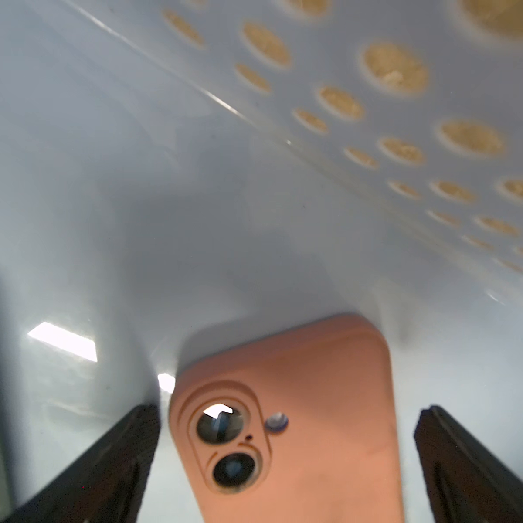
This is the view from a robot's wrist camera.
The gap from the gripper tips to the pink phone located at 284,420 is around 0.7 centimetres.
